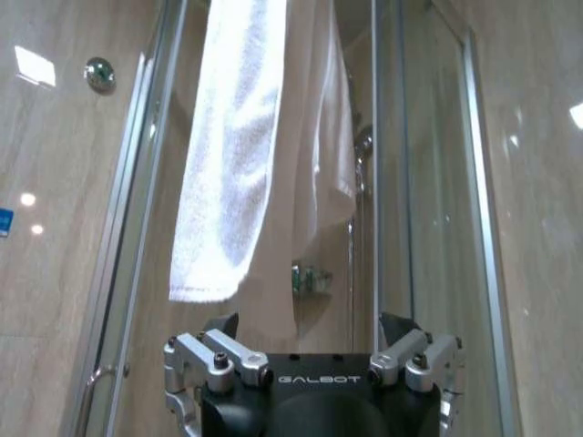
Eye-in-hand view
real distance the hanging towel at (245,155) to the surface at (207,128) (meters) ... 0.098
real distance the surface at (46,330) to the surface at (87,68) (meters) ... 0.697
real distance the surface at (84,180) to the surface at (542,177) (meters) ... 1.384
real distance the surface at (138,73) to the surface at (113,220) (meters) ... 0.455
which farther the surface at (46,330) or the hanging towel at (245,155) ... surface at (46,330)
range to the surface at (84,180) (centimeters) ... 103.0
